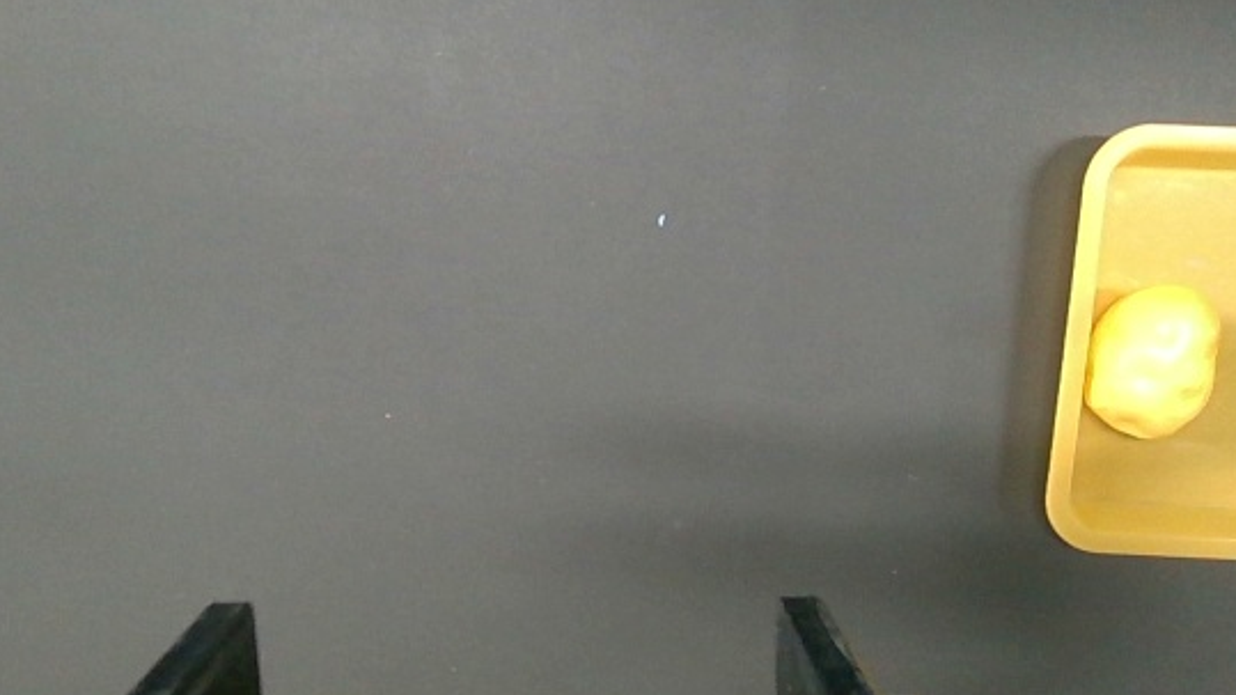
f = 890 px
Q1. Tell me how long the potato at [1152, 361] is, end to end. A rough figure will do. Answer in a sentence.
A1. Judging from the image, the potato at [1152, 361] is about 93 millimeters long.

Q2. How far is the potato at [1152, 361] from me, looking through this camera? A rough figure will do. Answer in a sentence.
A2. The distance between the lens and the potato at [1152, 361] is 512 millimeters.

